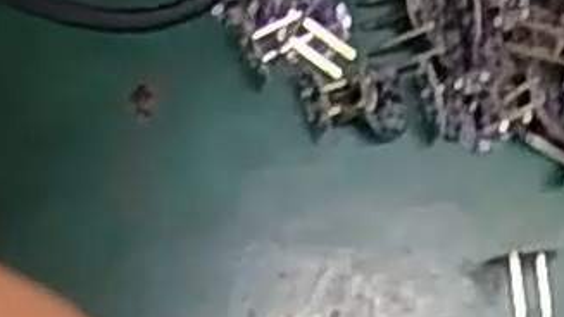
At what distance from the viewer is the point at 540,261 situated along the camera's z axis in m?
0.378

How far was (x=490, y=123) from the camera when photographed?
382mm

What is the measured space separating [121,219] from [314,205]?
2.38 inches

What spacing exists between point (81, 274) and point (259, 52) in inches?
3.57

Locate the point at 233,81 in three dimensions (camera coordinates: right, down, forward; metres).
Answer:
(-0.016, -0.025, 0.390)

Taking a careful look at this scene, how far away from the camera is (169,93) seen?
0.387 m

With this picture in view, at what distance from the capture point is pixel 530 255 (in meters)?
0.379

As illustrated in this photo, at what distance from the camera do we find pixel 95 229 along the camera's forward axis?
368 millimetres

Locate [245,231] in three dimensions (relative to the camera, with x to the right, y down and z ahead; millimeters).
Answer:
(-11, 23, 374)

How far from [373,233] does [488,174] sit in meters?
0.042

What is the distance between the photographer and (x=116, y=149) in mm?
378

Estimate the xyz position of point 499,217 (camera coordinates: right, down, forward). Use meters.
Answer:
(0.067, 0.019, 0.384)

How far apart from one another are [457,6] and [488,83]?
0.097 feet

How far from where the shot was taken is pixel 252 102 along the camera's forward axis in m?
0.389

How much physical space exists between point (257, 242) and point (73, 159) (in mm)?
63

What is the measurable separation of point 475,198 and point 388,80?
0.046 m

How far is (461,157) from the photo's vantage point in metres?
0.391

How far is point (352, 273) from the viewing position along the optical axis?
1.233ft
